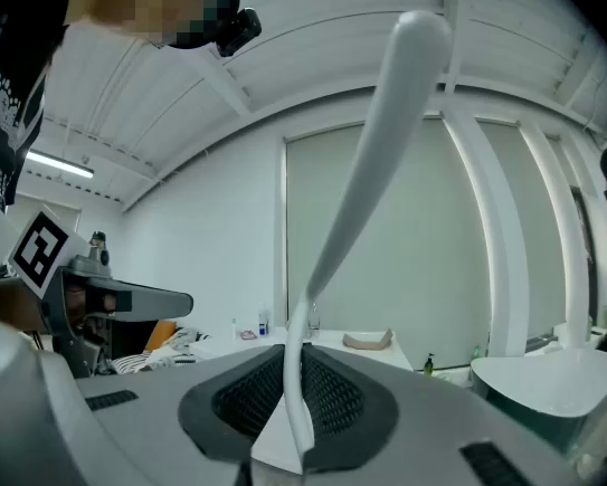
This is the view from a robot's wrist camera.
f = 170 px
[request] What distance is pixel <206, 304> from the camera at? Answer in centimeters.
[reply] 132.3 centimeters
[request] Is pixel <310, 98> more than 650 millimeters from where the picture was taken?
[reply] yes
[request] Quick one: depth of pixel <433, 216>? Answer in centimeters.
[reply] 111.5 centimeters
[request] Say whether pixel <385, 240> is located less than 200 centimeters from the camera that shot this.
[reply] yes
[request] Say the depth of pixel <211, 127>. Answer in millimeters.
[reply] 1640 millimeters
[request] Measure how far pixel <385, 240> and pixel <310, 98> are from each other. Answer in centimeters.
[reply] 146.5 centimeters
